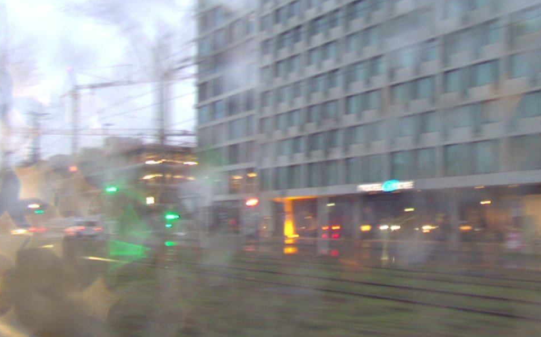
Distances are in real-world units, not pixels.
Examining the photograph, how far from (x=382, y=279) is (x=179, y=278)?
4654 millimetres

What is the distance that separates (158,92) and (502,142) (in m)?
35.3

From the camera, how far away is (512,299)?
888cm

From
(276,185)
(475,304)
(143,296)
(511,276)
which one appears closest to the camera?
(475,304)

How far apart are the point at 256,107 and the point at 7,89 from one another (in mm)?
49829

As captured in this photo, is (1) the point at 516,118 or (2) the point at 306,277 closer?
(2) the point at 306,277

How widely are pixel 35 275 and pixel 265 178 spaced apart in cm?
4814

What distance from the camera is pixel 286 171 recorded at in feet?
196

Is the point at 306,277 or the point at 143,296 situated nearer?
the point at 143,296

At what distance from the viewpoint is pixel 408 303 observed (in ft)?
27.9

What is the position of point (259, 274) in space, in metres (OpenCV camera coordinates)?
(-0.24, 2.56, 13.85)

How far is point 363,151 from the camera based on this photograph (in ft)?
164

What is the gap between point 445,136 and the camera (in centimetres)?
4292

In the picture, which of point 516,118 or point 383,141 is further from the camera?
point 383,141

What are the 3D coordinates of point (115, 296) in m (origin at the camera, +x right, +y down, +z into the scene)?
(-2.74, 2.24, 10.36)

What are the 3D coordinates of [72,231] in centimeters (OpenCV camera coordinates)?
(-1950, 621, 5852)

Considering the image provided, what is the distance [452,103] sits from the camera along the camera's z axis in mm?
42195

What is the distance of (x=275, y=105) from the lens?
2431 inches

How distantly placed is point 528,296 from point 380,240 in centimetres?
4172

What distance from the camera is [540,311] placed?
7.63 m

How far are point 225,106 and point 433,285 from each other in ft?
215

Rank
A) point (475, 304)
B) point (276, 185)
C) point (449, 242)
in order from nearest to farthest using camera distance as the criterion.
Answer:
point (475, 304)
point (449, 242)
point (276, 185)

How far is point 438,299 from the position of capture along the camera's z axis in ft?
29.6
